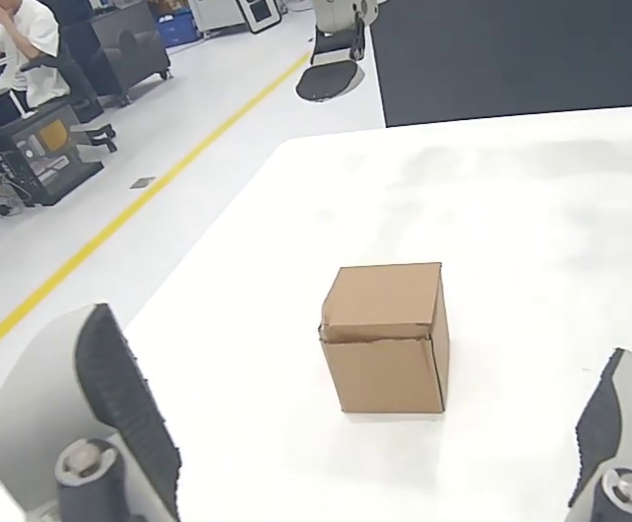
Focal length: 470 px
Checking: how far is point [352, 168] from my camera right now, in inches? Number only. 28
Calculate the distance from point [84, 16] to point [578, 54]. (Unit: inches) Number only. 172
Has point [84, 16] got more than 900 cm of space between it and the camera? no
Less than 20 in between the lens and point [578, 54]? no
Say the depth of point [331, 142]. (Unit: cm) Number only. 82
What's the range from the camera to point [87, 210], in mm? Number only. 2754
